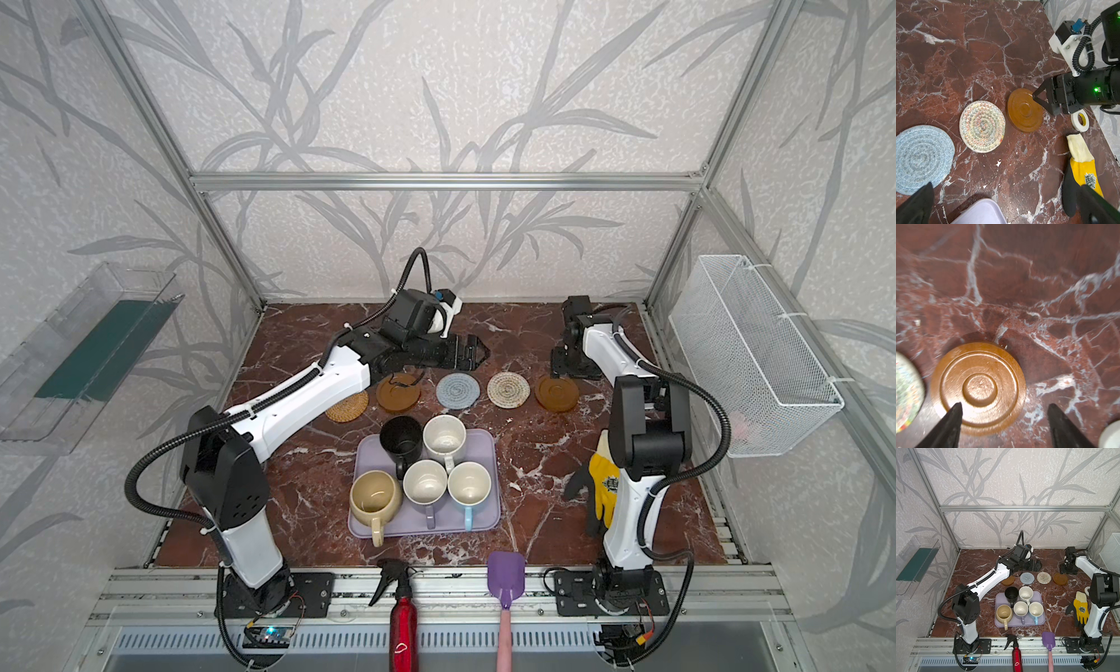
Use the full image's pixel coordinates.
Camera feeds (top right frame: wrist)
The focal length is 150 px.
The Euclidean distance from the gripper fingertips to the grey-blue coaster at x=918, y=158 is 22 centimetres.
